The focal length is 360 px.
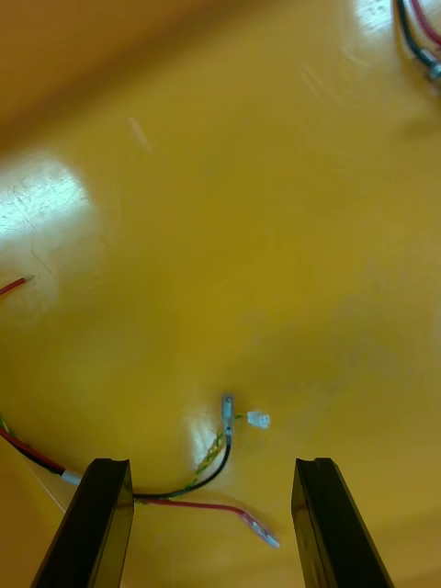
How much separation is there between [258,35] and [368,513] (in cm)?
20.2

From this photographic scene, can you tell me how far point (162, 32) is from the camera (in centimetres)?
11.0

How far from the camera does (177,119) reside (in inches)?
4.68

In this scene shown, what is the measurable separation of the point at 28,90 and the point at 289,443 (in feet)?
0.541

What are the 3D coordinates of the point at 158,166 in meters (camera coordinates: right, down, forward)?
(-0.019, -0.044, 0.124)

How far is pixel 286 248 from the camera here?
0.131 m

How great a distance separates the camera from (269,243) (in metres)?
0.131

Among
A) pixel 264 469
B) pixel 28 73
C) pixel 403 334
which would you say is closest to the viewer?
pixel 28 73

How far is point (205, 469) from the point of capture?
16.6 centimetres

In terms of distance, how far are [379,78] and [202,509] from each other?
19.2 centimetres

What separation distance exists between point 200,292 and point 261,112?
0.065 m

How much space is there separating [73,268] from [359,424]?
134 mm

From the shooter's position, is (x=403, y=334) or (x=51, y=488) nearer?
(x=403, y=334)

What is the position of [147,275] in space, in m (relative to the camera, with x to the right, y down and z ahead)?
(-0.025, -0.007, 0.137)

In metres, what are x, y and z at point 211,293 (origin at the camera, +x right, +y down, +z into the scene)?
(0.000, 0.000, 0.138)

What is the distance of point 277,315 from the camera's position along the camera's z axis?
0.140 metres

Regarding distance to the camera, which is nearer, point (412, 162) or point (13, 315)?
point (412, 162)

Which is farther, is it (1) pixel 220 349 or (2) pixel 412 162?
(1) pixel 220 349

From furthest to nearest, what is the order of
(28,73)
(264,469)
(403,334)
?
(264,469), (403,334), (28,73)

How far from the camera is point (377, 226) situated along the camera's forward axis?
0.127 m

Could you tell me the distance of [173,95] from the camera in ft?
0.382

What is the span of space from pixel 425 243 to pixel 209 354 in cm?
9.0

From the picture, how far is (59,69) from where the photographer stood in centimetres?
10.9
